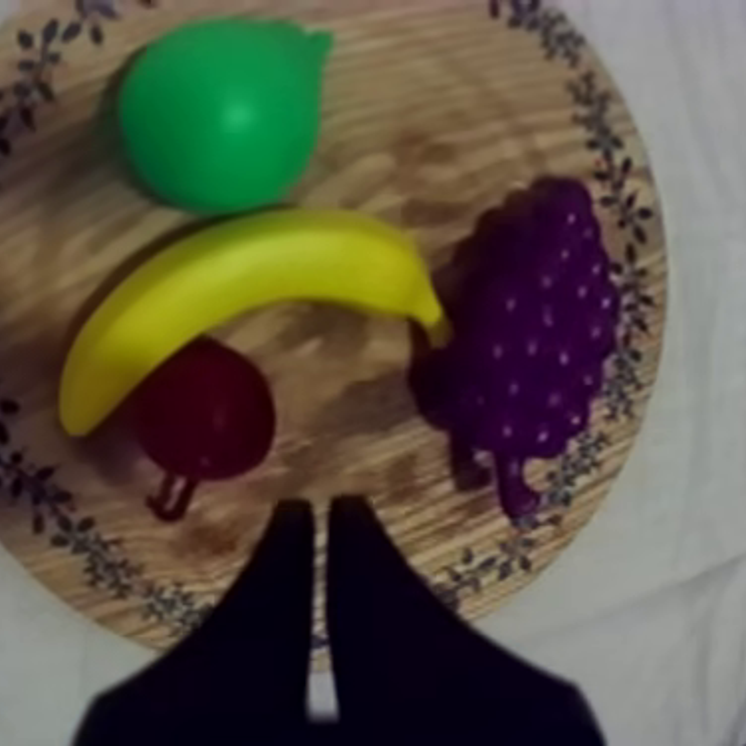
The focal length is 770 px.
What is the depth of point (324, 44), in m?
0.290
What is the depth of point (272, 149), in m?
0.243
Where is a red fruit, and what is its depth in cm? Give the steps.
Location: (205, 407)
Edge pixels: (147, 456), (263, 376)
Apparent span = √((263 − 147)² + (456 − 376)²) = 141 px
Actual span ≈ 5.0 cm
Depth = focal length × actual span / apparent span = 770 × 5.0 / 141 = 27.3 cm
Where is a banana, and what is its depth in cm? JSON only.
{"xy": [237, 298], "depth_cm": 26.3}
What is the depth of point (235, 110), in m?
0.232
